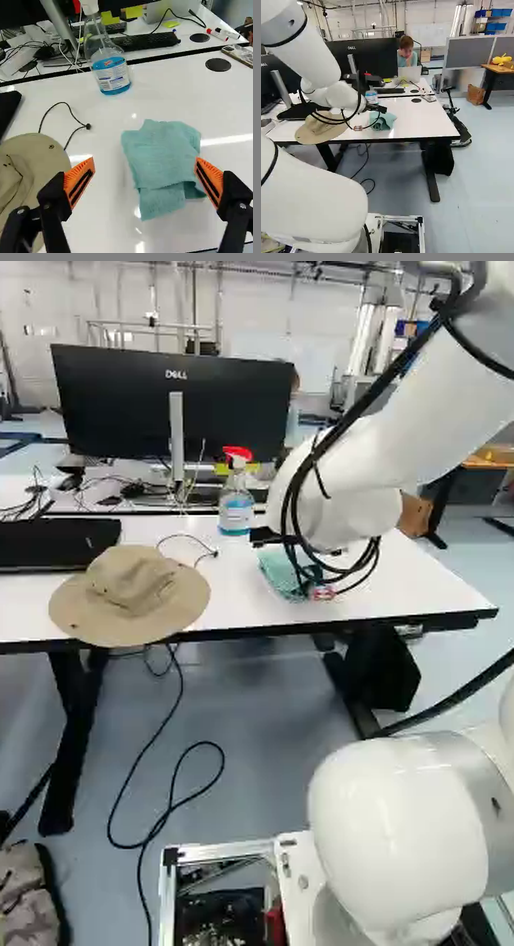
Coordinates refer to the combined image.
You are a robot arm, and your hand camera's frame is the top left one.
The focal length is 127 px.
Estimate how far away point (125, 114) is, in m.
0.386
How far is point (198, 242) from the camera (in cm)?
21.3
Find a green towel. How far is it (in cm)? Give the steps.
Pixel: (165, 160)
Opposite edges: (132, 173), (199, 156)
Span in pixels = √((199 − 132)² + (173 − 156)²) = 69 px
Real span ≈ 13.0 cm
Depth = focal length × real span ÷ span in pixels = 127 × 13.0 ÷ 69 = 23.9 cm
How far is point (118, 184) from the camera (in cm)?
27.4
